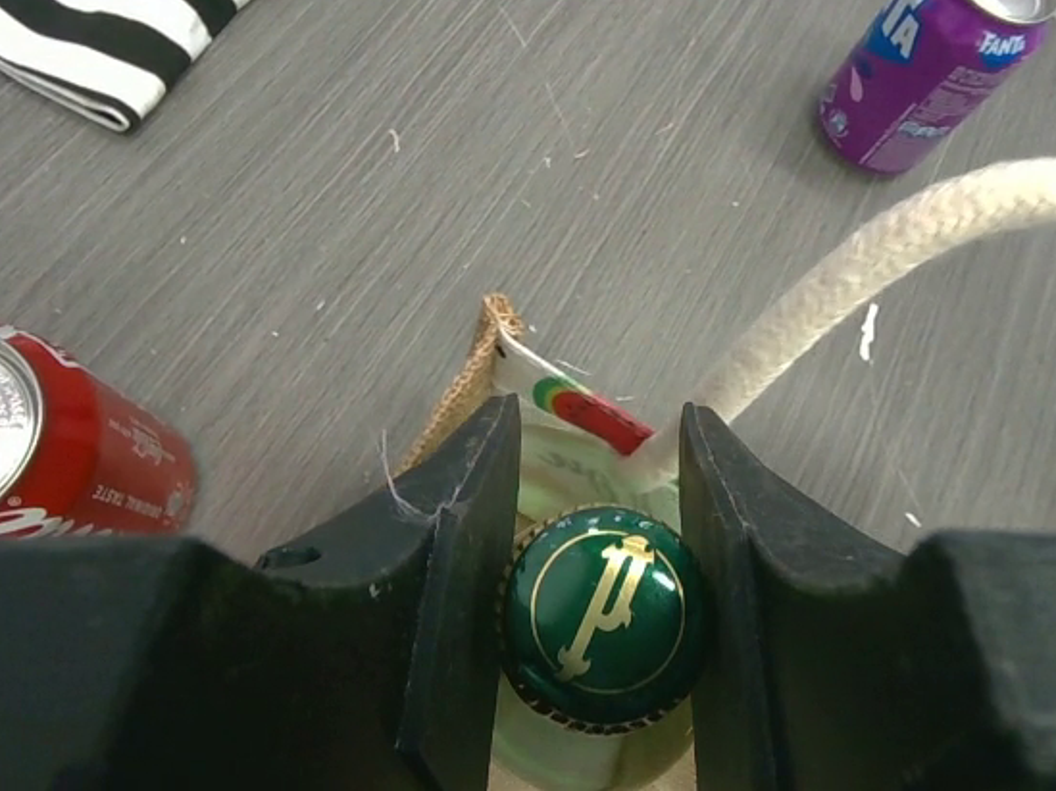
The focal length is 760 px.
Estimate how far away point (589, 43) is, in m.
0.396
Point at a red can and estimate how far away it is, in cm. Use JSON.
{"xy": [81, 462], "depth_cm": 19.2}
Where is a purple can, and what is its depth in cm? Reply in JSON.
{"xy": [976, 2], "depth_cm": 30.0}
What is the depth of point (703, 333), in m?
0.353
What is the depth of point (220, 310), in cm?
31.0
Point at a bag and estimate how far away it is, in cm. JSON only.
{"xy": [587, 449], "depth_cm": 17.3}
